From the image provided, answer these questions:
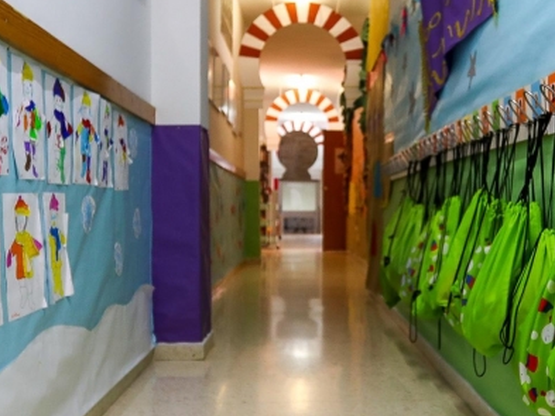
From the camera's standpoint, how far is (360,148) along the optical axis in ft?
27.9

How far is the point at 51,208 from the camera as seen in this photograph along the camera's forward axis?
2.19 meters

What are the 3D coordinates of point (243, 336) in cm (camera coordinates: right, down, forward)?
(-19, 76, 420)

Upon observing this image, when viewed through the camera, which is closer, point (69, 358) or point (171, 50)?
point (69, 358)

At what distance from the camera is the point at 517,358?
5.46ft

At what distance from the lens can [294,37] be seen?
1037 cm

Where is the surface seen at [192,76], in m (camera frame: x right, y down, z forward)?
(-0.42, -0.67, 3.61)

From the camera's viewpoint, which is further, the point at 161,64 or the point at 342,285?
the point at 342,285

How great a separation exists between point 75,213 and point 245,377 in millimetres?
1191

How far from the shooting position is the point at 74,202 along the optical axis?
2395 mm

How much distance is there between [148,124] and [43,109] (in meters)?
1.40

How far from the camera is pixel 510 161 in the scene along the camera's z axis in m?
2.13

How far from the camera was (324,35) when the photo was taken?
33.9 ft

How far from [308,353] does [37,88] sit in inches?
82.1

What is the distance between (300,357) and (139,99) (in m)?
1.48

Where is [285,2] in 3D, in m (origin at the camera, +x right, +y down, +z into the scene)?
(0.12, -2.54, 8.64)

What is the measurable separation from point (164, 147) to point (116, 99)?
75 cm

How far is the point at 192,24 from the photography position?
3.59 m

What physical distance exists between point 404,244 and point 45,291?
1.76m

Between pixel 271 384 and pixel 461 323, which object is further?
pixel 271 384

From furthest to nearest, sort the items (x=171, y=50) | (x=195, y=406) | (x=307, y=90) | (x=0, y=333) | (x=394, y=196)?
(x=307, y=90) > (x=394, y=196) > (x=171, y=50) > (x=195, y=406) > (x=0, y=333)

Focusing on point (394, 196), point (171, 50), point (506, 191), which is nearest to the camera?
point (506, 191)

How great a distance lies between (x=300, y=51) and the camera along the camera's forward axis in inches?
443
